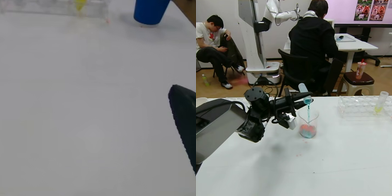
### Can you tell how far the white table @ 72,57 is from the camera? Use a full sentence.
The image puts the white table @ 72,57 at a depth of 0.396m.

### Check: pixel 23,5 nearer than 0.7m to camera? (Y/N)
Y

### What's the distance from my viewpoint to pixel 145,168? Use a full sentence.
The range from the camera to pixel 145,168 is 0.256m.

### Say whether pixel 89,113 is located less than 0.2m from the camera that shot this. (Y/N)
N

### Of pixel 109,68 and pixel 70,119, which is a longer way from the camera? Use a full sentence.
Of pixel 109,68 and pixel 70,119, the one with the larger depth is pixel 109,68.

### What is the depth value of pixel 169,156? Use a full sentence.
Pixel 169,156 is at a depth of 0.273m.

